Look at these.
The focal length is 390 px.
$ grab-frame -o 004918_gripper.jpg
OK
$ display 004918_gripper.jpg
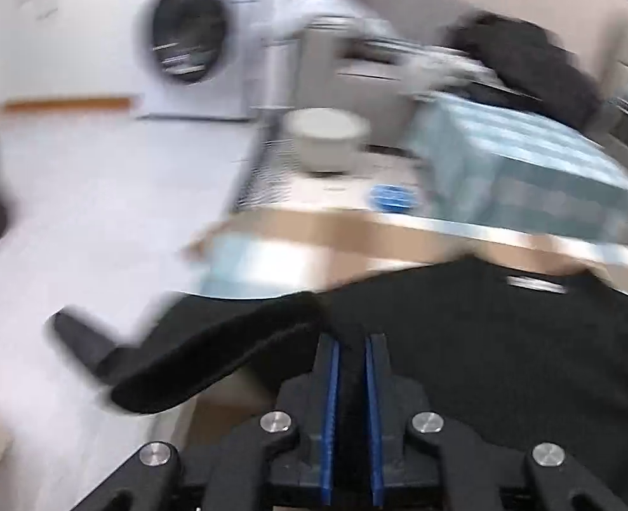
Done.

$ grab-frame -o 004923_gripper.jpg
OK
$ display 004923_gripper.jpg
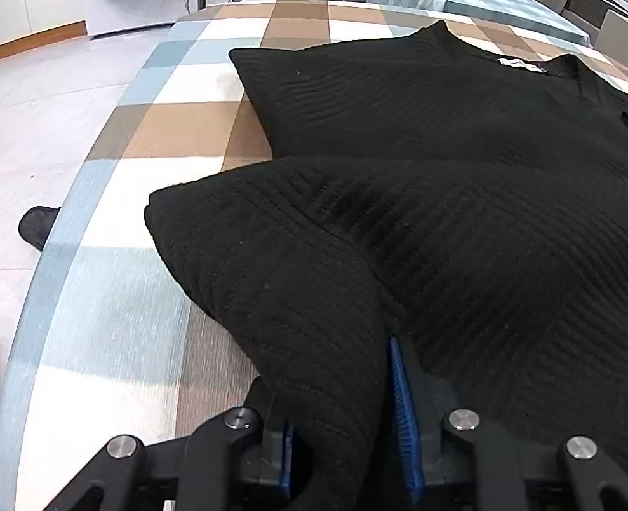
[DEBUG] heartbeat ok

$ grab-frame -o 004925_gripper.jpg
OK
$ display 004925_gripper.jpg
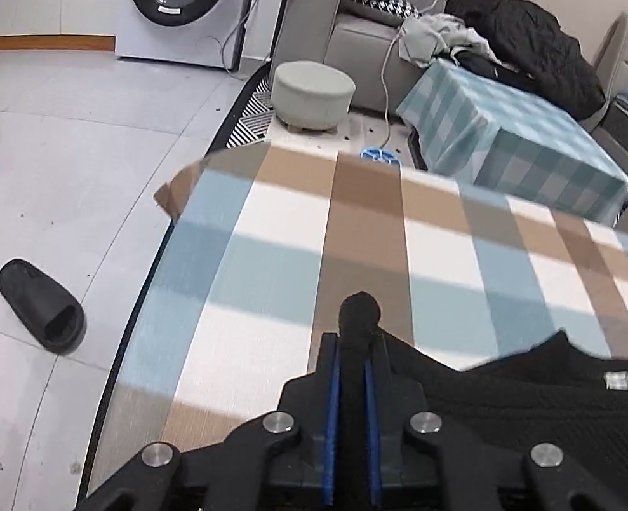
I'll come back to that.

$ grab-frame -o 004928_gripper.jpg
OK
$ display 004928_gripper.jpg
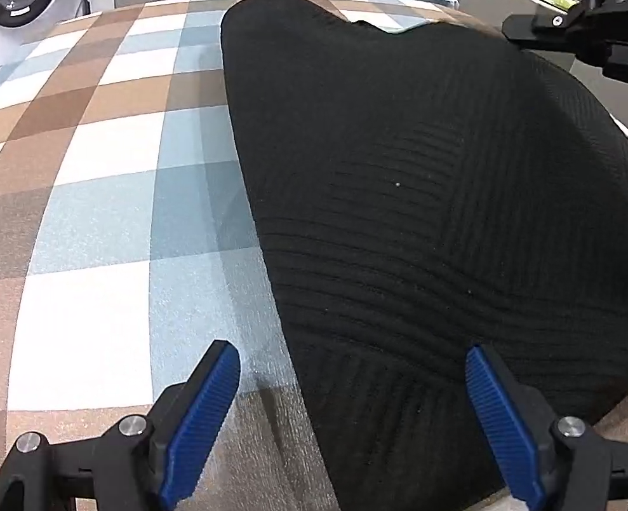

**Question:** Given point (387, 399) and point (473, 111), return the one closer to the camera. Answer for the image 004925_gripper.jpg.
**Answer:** Point (387, 399).

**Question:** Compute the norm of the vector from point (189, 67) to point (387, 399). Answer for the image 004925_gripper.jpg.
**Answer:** Approx. 201.8 cm.

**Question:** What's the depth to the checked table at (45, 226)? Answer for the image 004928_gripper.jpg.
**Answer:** Approx. 17.7 cm.

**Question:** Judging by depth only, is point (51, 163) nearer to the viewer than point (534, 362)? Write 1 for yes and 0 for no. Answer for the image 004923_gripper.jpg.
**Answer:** 0

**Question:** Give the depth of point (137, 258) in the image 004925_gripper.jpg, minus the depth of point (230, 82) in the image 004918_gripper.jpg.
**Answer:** -92.0 cm.

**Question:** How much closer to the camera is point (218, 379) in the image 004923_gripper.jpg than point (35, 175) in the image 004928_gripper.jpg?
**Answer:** 6.0 cm.

